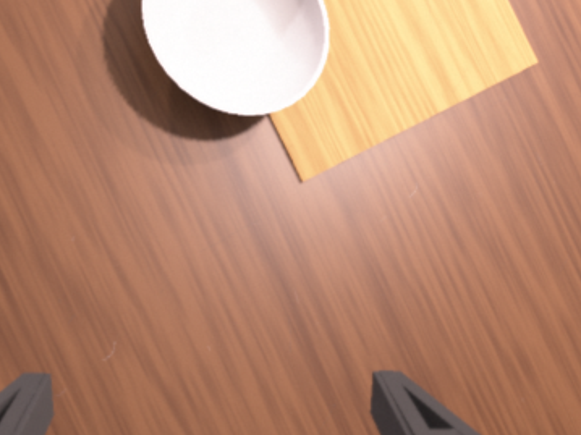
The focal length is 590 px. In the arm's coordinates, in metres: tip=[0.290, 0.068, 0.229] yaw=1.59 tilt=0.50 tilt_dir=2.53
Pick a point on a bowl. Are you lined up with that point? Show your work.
Bowl: at (235, 20)
Spot straight below the gripper: (85, 329)
Error right in the image ≈ 0.100 m
Error up in the image ≈ 0.219 m
Image right, in the arm's axes = (cos(yaw), sin(yaw)) = (cos(1.59), sin(1.59)) = (-0.019, 1.000)
Image up, in the arm's axes = (-sin(yaw), cos(yaw)) = (-1.000, -0.019)
Move = error right × image right + error up × image up = 0.100 × (-0.019, 1.000) + 0.219 × (-1.000, -0.019) = (-0.221, 0.096) m
Target = tip + move = (0.290, 0.068) + (-0.221, 0.096) = (0.069, 0.164) m
Length of the move = √((-0.221)² + 0.096²) = 0.241 m
Lined up (within 0.02 m)? 0.241 ≥ 0.02, so no
